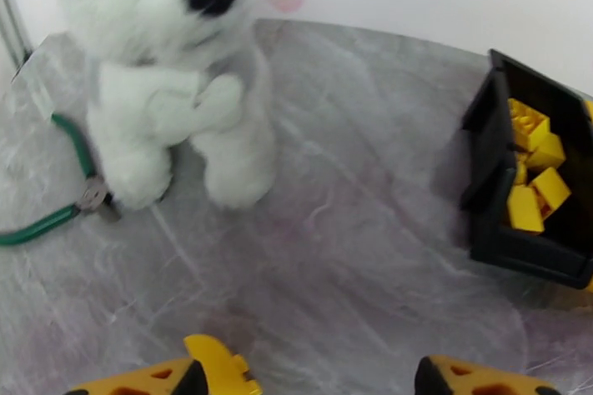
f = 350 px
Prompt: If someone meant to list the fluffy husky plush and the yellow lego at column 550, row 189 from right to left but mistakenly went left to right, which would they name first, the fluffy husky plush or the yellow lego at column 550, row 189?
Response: the fluffy husky plush

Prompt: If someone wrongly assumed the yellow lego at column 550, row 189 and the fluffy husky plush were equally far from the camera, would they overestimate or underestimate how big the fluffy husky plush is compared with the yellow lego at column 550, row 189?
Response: overestimate

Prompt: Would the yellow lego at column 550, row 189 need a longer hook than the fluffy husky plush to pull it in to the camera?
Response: yes

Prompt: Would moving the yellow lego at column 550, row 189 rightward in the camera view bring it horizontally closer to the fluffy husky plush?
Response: no

